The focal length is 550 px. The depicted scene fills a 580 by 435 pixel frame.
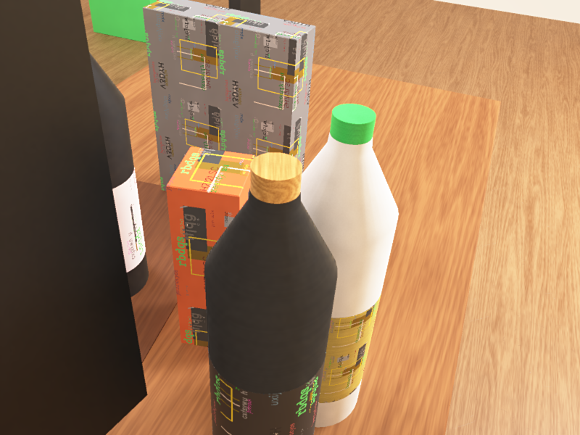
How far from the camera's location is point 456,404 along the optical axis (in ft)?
4.67

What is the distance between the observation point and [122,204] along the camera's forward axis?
569 millimetres

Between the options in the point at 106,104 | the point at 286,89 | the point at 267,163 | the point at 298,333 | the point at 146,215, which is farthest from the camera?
the point at 146,215

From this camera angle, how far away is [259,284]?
0.32 metres

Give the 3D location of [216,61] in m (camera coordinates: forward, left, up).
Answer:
(0.656, 0.088, 0.188)

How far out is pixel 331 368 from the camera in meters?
0.47

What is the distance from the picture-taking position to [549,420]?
1402 mm

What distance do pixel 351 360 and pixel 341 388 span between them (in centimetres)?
3.9

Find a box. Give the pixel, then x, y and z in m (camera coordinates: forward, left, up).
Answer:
(226, 81), at (0.666, 0.077, 0.166)

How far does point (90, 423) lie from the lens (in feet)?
1.30

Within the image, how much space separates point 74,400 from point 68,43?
23.7 centimetres

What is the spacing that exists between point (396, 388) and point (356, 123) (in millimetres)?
323

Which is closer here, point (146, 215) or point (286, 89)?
point (286, 89)

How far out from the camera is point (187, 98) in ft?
2.31

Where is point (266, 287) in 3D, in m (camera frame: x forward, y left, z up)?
(0.323, 0.014, -0.041)

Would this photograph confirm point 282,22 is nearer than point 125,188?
No

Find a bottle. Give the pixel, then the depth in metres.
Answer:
[269,308], 0.326 metres

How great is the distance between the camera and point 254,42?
621 mm

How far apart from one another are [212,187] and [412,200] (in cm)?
44.7
